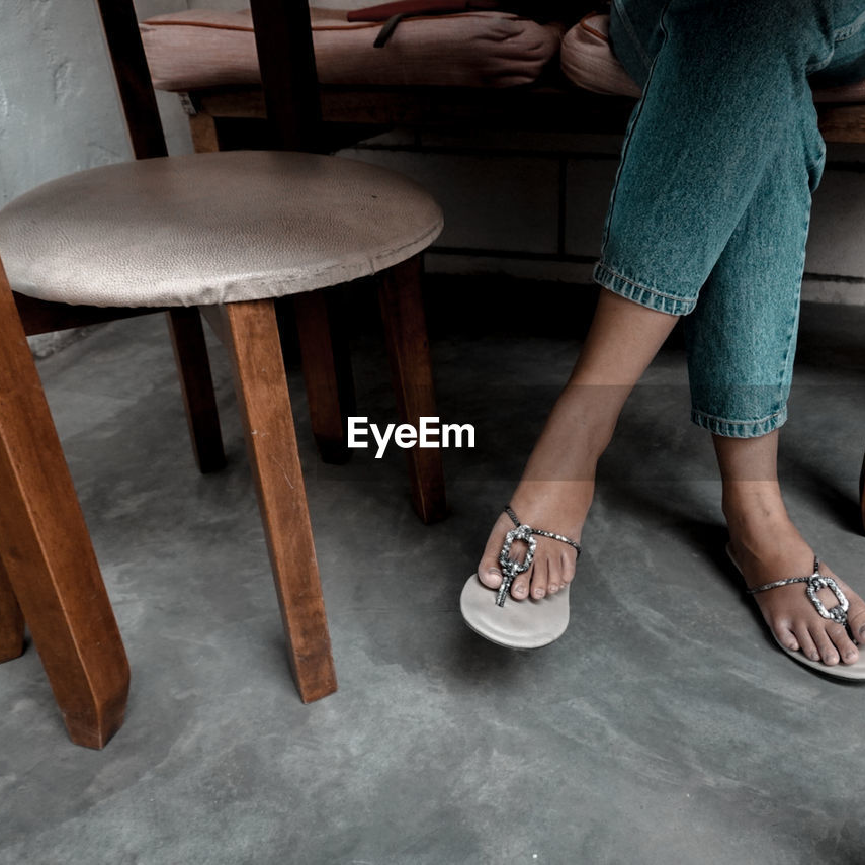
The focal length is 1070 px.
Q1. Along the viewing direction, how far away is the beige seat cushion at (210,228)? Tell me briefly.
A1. Its depth is about 30.2 inches.

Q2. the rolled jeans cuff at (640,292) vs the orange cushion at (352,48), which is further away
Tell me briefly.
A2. The orange cushion is the farther one.

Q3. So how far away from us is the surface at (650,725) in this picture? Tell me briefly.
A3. 33.8 inches.

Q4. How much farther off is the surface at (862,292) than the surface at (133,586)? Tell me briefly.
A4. The surface at (862,292) is farther by 26.2 inches.

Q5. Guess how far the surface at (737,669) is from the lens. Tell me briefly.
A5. 35.9 inches from the camera.

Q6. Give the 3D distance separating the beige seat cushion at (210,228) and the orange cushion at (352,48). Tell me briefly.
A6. Roughly 22.6 inches.

